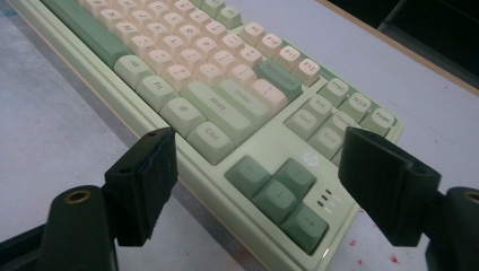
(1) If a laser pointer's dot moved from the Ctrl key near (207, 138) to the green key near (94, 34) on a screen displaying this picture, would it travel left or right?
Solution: left
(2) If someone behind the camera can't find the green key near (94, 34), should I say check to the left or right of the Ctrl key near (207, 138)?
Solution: left
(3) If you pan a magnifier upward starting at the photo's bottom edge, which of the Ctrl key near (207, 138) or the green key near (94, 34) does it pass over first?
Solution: the Ctrl key
